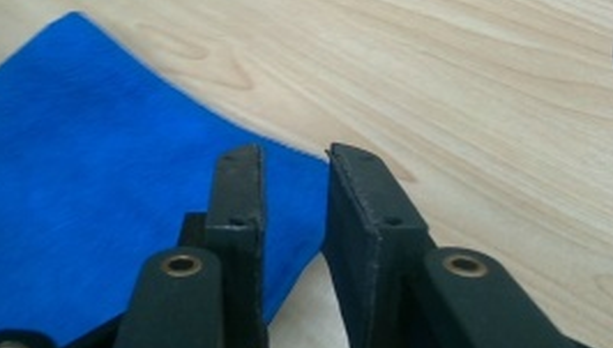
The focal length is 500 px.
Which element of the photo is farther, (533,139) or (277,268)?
(533,139)

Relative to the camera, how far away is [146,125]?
0.183 meters

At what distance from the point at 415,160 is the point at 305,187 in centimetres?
4.5

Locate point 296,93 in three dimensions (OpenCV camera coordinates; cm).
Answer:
(-0.5, -3.2, 19.9)

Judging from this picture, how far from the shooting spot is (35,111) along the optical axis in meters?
0.182

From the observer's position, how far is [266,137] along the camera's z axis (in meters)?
0.189

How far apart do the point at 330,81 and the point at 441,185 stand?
5.9cm

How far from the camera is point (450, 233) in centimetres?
17.6

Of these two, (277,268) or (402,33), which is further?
(402,33)

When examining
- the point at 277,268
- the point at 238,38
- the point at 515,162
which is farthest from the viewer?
the point at 238,38

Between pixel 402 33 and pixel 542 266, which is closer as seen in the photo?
pixel 542 266

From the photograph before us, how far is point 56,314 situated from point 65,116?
7.4cm

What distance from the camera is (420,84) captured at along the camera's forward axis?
0.665 feet

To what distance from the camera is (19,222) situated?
0.167 metres

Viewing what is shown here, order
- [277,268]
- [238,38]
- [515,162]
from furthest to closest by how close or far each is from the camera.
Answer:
1. [238,38]
2. [515,162]
3. [277,268]

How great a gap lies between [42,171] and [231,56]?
8.7 centimetres

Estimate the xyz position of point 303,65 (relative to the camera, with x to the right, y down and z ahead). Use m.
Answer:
(-0.002, -0.045, 0.205)

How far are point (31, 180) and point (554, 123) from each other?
19.6cm

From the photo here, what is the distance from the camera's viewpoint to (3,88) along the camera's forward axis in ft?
0.603

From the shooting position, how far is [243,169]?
3.57 inches

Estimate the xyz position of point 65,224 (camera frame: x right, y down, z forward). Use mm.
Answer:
(-85, 18, 168)

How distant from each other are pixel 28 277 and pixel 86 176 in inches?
1.56

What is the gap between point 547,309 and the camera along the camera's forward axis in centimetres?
16.7
